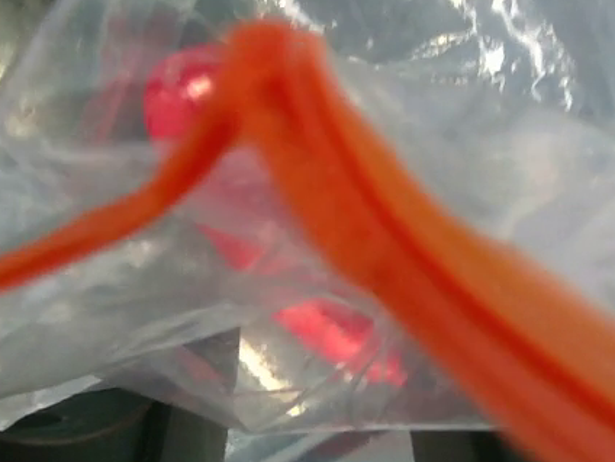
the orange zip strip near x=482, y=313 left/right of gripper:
right
